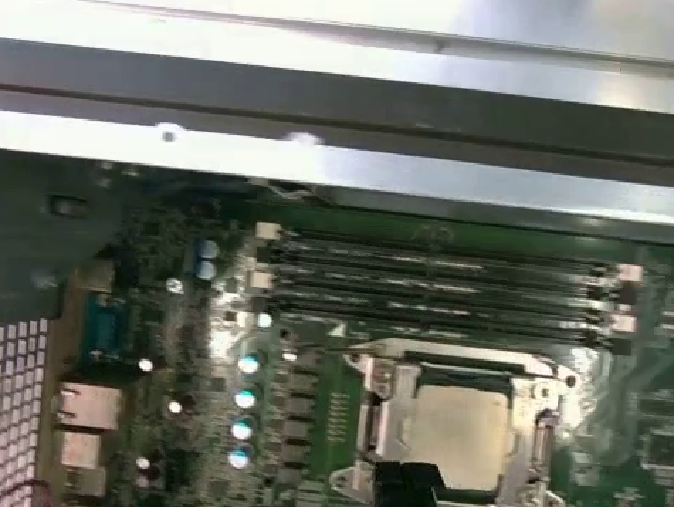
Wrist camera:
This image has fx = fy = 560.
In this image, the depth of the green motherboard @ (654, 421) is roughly 9.4 inches.
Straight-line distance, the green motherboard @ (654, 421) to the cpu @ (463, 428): 3.4 inches.
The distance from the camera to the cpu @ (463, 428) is 9.3 inches.
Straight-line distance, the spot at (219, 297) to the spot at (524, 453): 5.9 inches.
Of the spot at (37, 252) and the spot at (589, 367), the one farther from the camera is the spot at (589, 367).
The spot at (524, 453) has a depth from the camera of 9.3 inches.
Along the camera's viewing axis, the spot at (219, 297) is 10.0 inches out.
